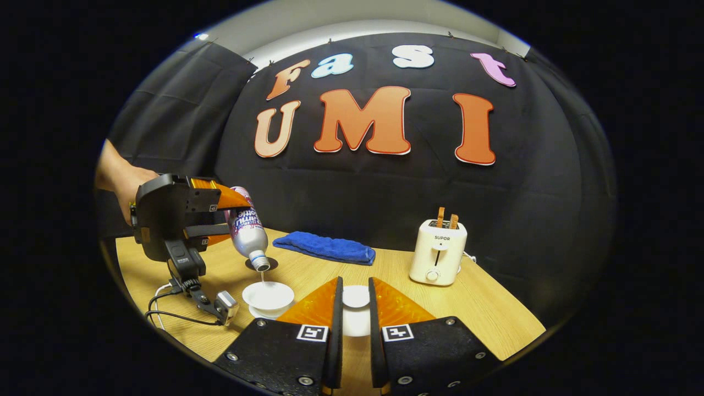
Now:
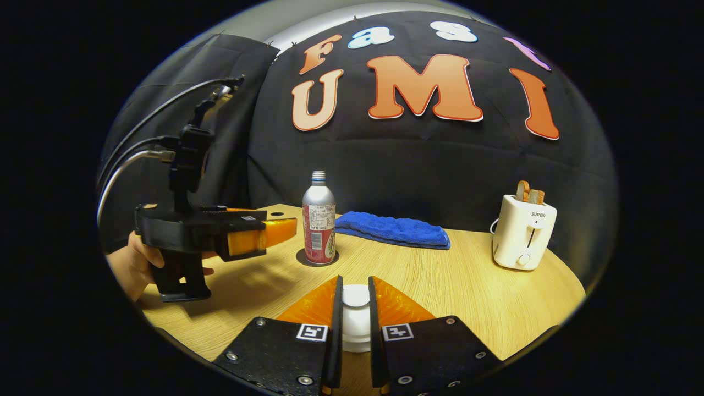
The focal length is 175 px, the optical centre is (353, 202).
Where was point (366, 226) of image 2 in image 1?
[303, 243]
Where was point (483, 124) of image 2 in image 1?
[410, 156]
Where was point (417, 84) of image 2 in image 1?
[356, 120]
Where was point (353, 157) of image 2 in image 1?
[299, 184]
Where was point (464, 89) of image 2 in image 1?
[397, 124]
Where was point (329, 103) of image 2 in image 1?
[285, 133]
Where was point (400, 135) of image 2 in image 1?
[337, 167]
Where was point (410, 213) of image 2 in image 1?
[344, 234]
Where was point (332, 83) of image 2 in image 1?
[290, 114]
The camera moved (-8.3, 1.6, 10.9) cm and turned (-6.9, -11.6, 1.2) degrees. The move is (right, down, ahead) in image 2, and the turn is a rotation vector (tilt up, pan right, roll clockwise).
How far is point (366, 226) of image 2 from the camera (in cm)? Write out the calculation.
In image 1: (303, 243)
Lens distortion: too large to triangulate
Estimated depth ≈ 47.5 cm
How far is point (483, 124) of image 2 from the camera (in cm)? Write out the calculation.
In image 1: (410, 156)
Lens distortion: too large to triangulate
Estimated depth ≈ 34.1 cm
